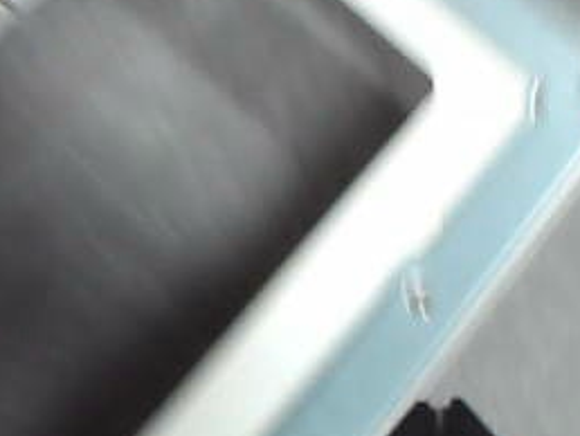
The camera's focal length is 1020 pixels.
(1) Depth to the open door near [383, 207], please.
(A) 12.3 centimeters
(B) 49.6 centimeters
(C) 6.1 centimeters
(D) 24.7 centimeters
Solution: (D) 24.7 centimeters
(2) Camera-to-point [205, 12] range?
(A) 29.6 centimeters
(B) 123.8 centimeters
(C) 253.2 centimeters
(D) 60.5 centimeters
Solution: (A) 29.6 centimeters
(3) Determine whether point [55, 270] is positioned at a distance of less than 10 centimeters from the camera.
(A) No
(B) Yes
Solution: (A) No
(4) how far between point [205, 12] and the open door near [383, 207]
(A) 17.3 centimeters
(B) 8.8 centimeters
Solution: (B) 8.8 centimeters
